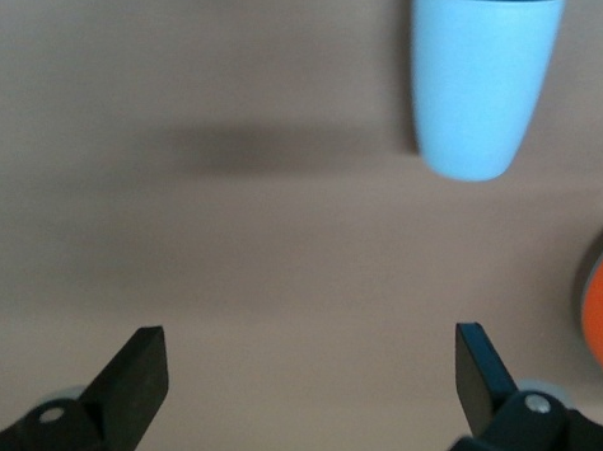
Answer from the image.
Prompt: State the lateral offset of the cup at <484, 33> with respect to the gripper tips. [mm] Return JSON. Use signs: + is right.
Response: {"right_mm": 80}

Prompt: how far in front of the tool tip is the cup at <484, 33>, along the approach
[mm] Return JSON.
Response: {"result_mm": 88}

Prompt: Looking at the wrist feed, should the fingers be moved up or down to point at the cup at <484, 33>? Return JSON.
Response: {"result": "up"}

